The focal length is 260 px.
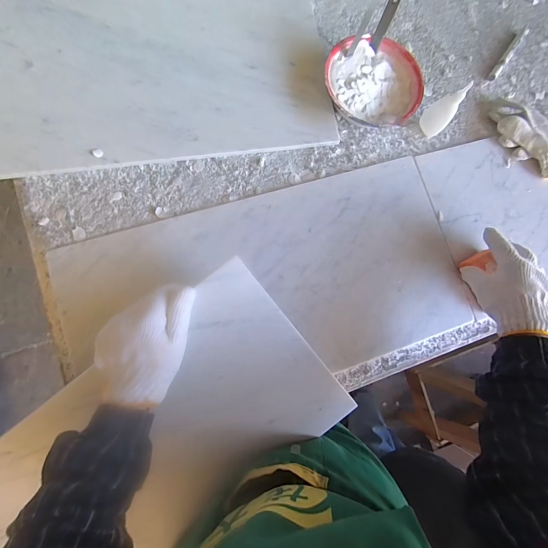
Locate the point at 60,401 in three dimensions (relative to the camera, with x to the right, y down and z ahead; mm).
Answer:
(-268, 159, 330)

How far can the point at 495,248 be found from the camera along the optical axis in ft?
1.28

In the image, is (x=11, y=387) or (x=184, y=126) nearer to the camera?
(x=184, y=126)

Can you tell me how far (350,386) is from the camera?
0.41 m

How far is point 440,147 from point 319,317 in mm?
380

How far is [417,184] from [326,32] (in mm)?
326

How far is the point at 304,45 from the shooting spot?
46.1cm

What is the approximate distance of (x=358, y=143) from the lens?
18.40 inches

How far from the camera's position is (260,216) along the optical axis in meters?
0.42

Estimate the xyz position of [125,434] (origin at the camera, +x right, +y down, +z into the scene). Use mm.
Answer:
(-148, 160, 262)

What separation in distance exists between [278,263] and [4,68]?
0.51 metres

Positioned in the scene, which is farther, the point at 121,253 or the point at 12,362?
the point at 12,362

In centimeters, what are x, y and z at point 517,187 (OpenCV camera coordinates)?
(43.6, -15.6, 47.4)

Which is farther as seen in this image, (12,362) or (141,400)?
(12,362)

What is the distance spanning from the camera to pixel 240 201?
423mm

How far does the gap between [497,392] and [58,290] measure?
1.923 ft

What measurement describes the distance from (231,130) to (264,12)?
0.729 feet

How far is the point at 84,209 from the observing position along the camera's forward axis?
0.40 m

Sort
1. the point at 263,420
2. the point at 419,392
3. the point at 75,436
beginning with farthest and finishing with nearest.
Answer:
the point at 419,392 → the point at 263,420 → the point at 75,436

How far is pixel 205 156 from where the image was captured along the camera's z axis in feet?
1.42

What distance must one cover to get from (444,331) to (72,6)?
794 millimetres

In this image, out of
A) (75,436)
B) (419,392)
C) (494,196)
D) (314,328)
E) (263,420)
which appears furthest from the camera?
(419,392)

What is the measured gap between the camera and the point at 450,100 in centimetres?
41.9
